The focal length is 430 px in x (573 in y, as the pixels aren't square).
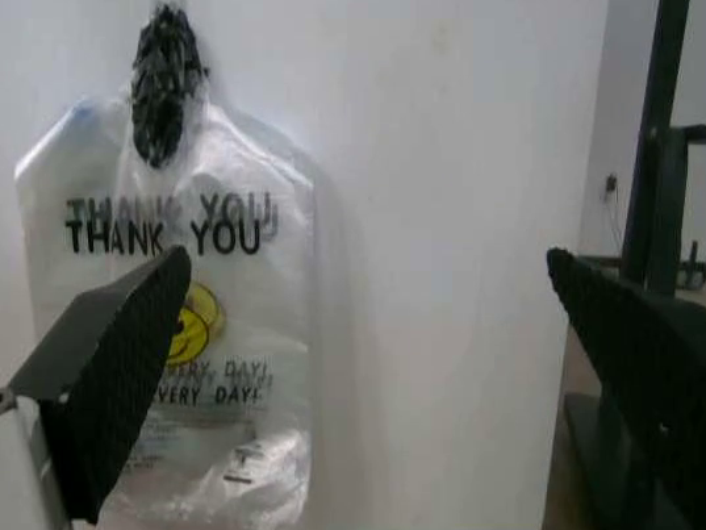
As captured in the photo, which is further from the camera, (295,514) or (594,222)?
(594,222)

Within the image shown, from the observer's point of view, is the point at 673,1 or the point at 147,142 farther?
the point at 673,1

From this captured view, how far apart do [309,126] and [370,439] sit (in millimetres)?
317

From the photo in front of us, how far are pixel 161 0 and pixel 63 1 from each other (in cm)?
11.2

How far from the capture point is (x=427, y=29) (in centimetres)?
50.1

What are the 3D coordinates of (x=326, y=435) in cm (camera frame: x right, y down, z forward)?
(-3.6, 17.1, 56.9)

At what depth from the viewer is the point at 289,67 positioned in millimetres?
492

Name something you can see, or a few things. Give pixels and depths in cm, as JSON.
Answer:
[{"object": "bag", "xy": [235, 330], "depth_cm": 48.3}]

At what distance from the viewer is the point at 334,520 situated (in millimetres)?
589

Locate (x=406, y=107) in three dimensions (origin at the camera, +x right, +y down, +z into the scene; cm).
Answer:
(6.4, -14.2, 51.3)

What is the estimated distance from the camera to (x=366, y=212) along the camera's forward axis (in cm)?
52.8

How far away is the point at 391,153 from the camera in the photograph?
0.520m

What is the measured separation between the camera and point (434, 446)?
0.587 m

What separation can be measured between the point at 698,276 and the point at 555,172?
2.517 metres

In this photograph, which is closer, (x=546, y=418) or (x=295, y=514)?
(x=295, y=514)

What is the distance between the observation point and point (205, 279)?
476 millimetres

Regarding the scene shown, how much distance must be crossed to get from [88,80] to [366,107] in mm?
328

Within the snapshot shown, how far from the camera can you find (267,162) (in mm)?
467
